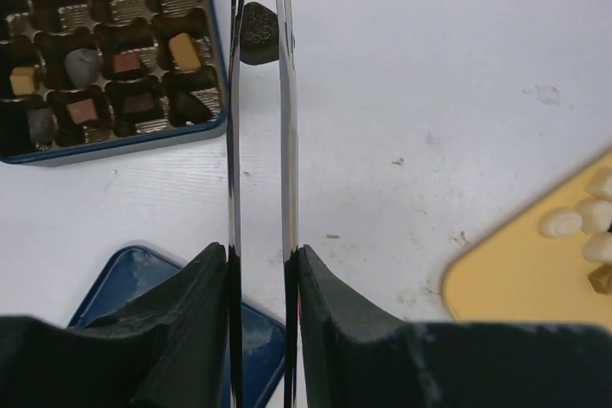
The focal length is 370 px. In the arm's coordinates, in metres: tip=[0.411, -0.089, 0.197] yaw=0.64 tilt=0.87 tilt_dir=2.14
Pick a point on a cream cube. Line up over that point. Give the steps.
Cream cube: at (610, 184)
Going straight down, the gripper lands at: (252, 222)
Gap right in the picture ≈ 0.331 m
Gap up in the picture ≈ 0.038 m
Picture right, in the arm's axes = (cos(yaw), sin(yaw)) = (cos(0.64), sin(0.64)) = (0.802, 0.597)
Picture up, in the arm's axes = (-sin(yaw), cos(yaw)) = (-0.597, 0.802)
Move = gap right · picture right + gap up · picture up = 0.331 · (0.802, 0.597) + 0.038 · (-0.597, 0.802) = (0.243, 0.228) m
Target = tip + move = (0.411, -0.089) + (0.243, 0.228) = (0.654, 0.139) m
Distance to move = √(0.243² + 0.228²) = 0.333 m
Lined up before moving (within 0.02 m)? 0.333 ≥ 0.02, so no
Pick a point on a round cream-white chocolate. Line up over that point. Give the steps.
Round cream-white chocolate: at (560, 224)
Going straight down, the gripper lands at: (252, 222)
Gap right in the picture ≈ 0.288 m
Gap up in the picture ≈ 0.000 m
Picture right, in the arm's axes = (cos(yaw), sin(yaw)) = (cos(0.64), sin(0.64)) = (0.802, 0.597)
Picture up, in the arm's axes = (-sin(yaw), cos(yaw)) = (-0.597, 0.802)
Move = gap right · picture right + gap up · picture up = 0.288 · (0.802, 0.597) + 0.000 · (-0.597, 0.802) = (0.231, 0.172) m
Target = tip + move = (0.411, -0.089) + (0.231, 0.172) = (0.642, 0.083) m
Distance to move = √(0.231² + 0.172²) = 0.288 m
Lined up before moving (within 0.02 m)? 0.288 ≥ 0.02, so no
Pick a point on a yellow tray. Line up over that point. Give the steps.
Yellow tray: at (518, 280)
Going straight down, the gripper lands at: (252, 222)
Gap right in the picture ≈ 0.257 m
Gap up in the picture ≈ -0.055 m
Picture right, in the arm's axes = (cos(yaw), sin(yaw)) = (cos(0.64), sin(0.64)) = (0.802, 0.597)
Picture up, in the arm's axes = (-sin(yaw), cos(yaw)) = (-0.597, 0.802)
Move = gap right · picture right + gap up · picture up = 0.257 · (0.802, 0.597) + (-0.055) · (-0.597, 0.802) = (0.239, 0.109) m
Target = tip + move = (0.411, -0.089) + (0.239, 0.109) = (0.650, 0.020) m
Distance to move = √(0.239² + 0.109²) = 0.263 m
Lined up before moving (within 0.02 m)? 0.263 ≥ 0.02, so no
